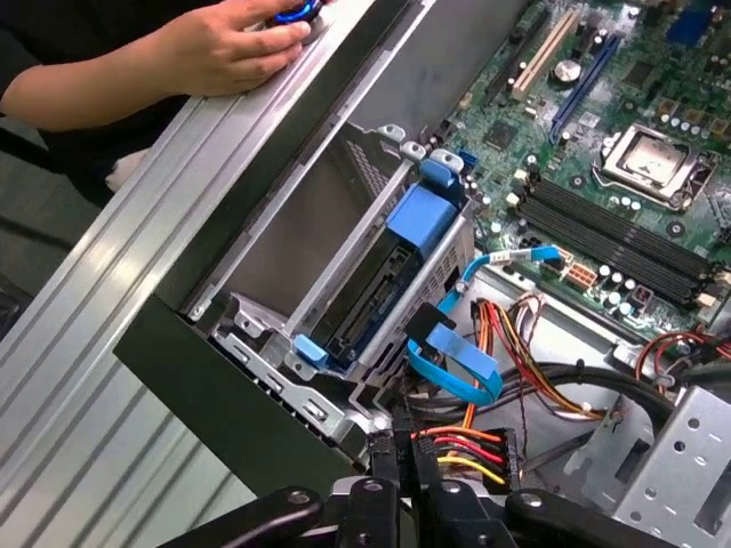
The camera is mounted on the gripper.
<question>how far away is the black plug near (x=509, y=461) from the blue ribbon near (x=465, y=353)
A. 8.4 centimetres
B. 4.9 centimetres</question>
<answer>B</answer>
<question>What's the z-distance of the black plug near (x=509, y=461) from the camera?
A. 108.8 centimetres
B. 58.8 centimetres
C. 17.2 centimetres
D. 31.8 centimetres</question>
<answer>C</answer>
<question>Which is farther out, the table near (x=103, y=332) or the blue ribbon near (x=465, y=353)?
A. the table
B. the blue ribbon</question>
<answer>A</answer>
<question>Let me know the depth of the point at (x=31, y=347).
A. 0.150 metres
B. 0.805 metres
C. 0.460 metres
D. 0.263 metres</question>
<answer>C</answer>
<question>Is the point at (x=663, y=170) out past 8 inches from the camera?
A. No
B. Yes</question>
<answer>B</answer>
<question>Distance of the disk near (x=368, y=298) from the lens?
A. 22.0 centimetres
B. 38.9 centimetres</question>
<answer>A</answer>
